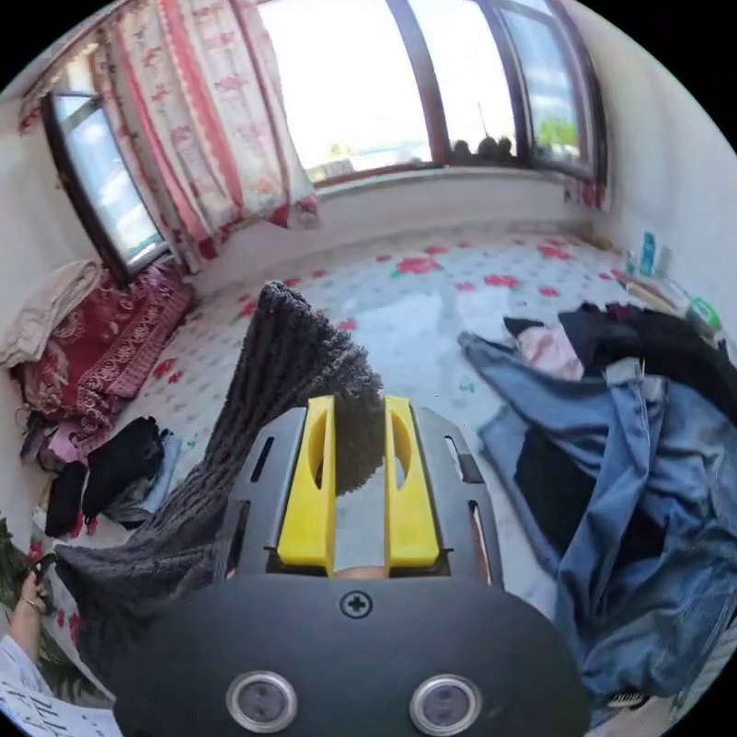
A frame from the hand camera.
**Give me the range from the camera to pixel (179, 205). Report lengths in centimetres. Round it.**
Approximately 93 cm

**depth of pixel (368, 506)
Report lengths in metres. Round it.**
Approximately 0.42 m

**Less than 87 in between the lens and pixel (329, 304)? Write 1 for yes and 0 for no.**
1

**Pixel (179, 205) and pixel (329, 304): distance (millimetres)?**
Approximately 944 mm

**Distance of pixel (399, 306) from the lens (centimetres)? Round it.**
Approximately 87 cm

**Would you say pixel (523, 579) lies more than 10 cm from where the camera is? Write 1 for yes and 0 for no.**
1

